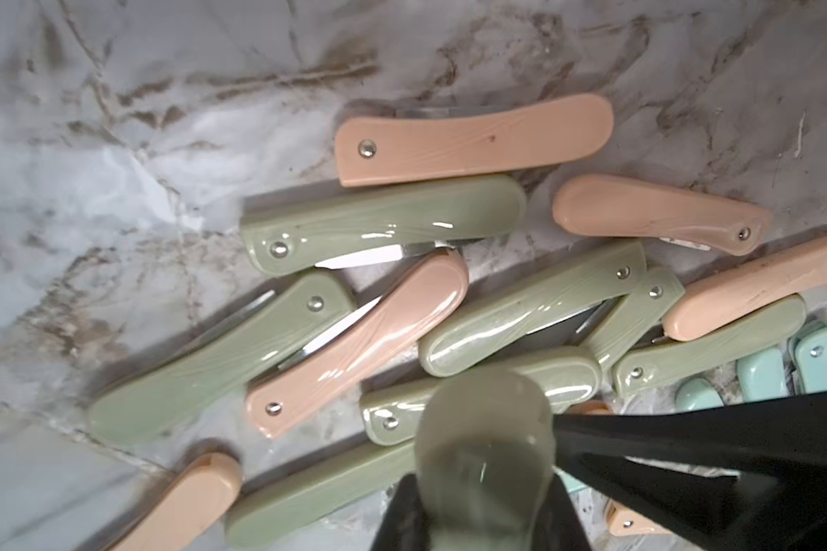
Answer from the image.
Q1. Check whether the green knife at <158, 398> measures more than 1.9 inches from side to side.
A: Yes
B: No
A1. B

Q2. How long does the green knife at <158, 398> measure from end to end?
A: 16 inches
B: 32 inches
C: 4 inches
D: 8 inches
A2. C

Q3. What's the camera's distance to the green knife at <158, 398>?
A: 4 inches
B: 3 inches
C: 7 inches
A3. C

